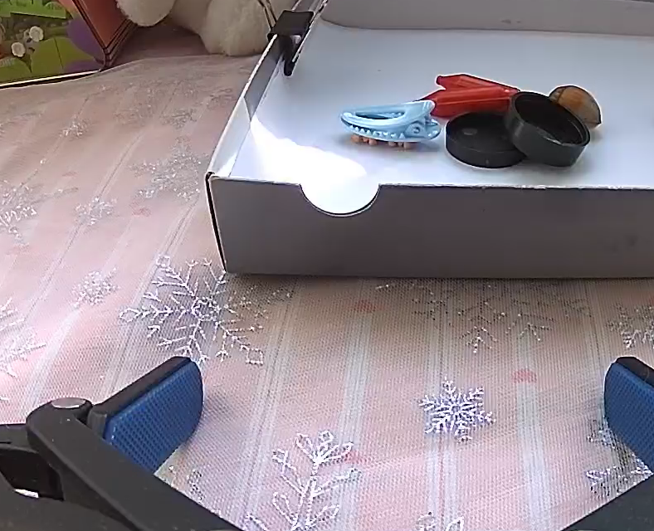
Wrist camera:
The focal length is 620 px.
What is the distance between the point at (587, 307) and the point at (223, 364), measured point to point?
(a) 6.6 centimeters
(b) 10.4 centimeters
b
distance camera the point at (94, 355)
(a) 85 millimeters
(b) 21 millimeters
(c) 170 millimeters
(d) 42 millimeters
c
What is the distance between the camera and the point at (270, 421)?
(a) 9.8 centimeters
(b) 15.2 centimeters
b
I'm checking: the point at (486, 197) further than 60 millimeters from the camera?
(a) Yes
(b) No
a
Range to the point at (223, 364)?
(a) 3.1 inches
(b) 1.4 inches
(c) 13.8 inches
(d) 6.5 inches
d
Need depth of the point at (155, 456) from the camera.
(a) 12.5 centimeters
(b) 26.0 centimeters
a
